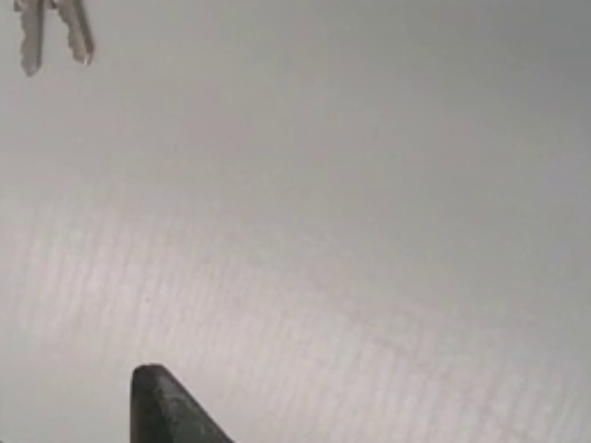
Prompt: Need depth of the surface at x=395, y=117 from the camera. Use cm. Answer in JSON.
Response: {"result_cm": 24.7}

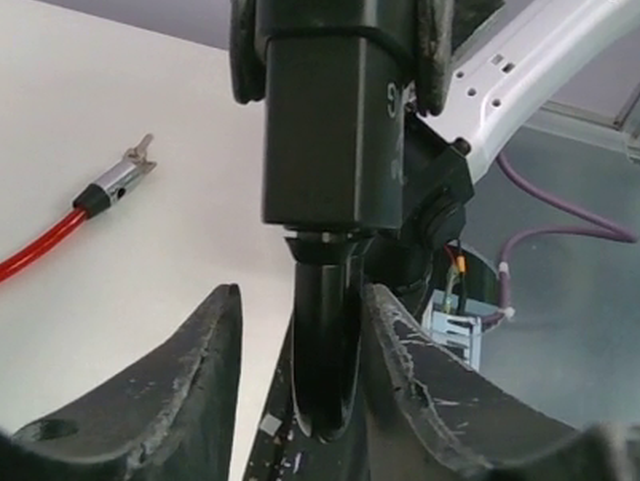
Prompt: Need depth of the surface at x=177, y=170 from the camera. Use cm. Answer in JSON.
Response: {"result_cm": 61.0}

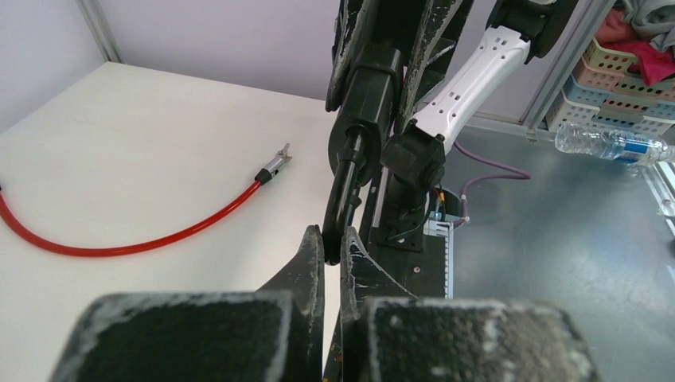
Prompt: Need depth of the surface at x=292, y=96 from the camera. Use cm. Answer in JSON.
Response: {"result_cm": 77.5}

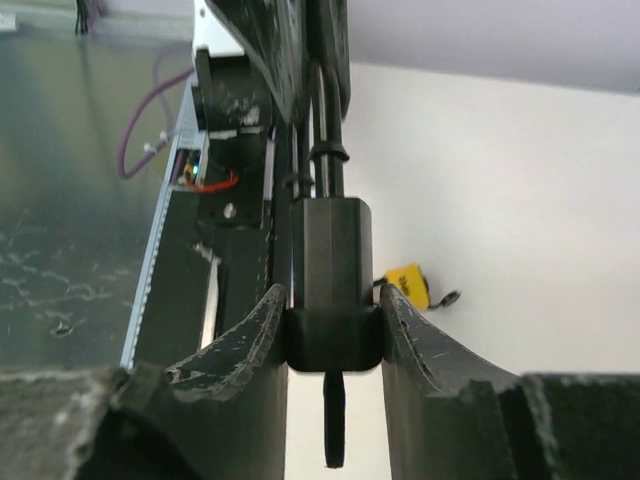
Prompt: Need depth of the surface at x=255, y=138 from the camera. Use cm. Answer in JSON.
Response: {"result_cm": 51.3}

